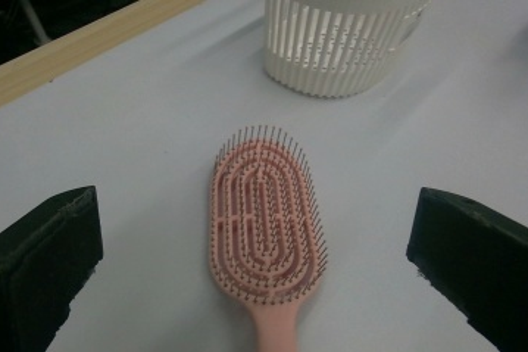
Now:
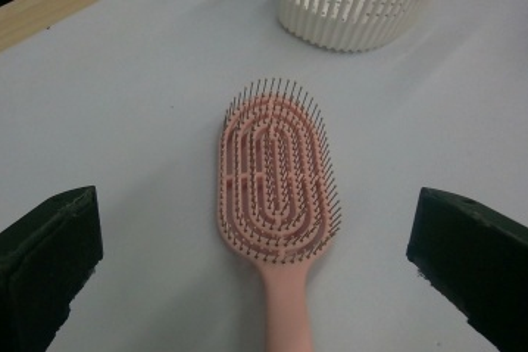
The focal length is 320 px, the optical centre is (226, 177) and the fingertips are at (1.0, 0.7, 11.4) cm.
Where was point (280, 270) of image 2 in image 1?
[270, 311]
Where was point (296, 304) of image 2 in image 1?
[286, 346]
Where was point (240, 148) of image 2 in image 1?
[230, 191]
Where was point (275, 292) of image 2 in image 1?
[266, 334]
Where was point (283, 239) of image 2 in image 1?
[272, 280]
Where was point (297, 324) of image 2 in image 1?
out of view
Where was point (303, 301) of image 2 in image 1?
[294, 341]
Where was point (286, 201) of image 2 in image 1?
[274, 242]
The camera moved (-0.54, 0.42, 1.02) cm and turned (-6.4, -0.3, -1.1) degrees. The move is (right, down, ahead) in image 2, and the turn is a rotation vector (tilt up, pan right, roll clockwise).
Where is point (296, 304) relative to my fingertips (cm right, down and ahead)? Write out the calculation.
Same point in image 1: (286, 346)
Lens distortion: small
Corrected for the turn = (286, 346) rotated by (6.4, 0.3, 1.1) degrees = (282, 304)
Disparity in x = 282 - 296 = -14 px
Pixels from centre = 282 - 226 = 56 px
Depth = (focal length × move right - pixels from centre × move ahead) / disparity = (320 × (-0.54) - 56 × 1.02) / (-14) = (-172.8 - 57.12) / (-14) = -229.92 / (-14) = 16.4 cm
Right of the camera = (x - centre x) × depth / focal length = (296 - 226) × 16.4 / 320 = 3.6 cm
Down from the camera = (y - centre y) × depth / focal length = (304 - 177) × 16.4 / 320 = 6.5 cm
From the fingertips = (right, down, depth) - fingertips = (3.6, 6.5, 16.4) - (1.0, 0.7, 11.4) = (2.6, 5.8, 5.0) cm
Between the fingers? no
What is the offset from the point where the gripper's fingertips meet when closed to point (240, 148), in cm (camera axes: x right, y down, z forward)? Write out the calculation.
Same point in image 1: (230, 191)
Lens distortion: small
Corrected for the turn = (230, 191) rotated by (6.4, 0.3, 1.1) degrees = (232, 155)
Disparity in x = 232 - 240 = -8 px, too small to triangulate
Depth ≈ 21.7 cm
Right of the camera = (x - centre x) × depth / focal length = (240 - 226) × 21.7 / 320 = 0.9 cm
Down from the camera = (y - centre y) × depth / focal length = (148 - 177) × 21.7 / 320 = -2.0 cm
From the fingertips = (right, down, depth) - fingertips = (0.9, -2.0, 21.7) - (1.0, 0.7, 11.4) = (-0.1, -2.7, 10.3) cm
Between the fingers? no
